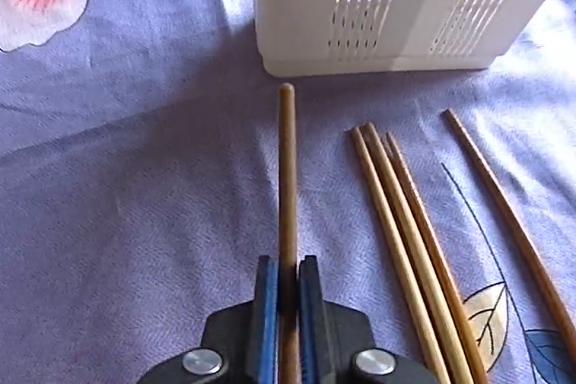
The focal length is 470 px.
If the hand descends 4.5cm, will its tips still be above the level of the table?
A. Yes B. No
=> A.
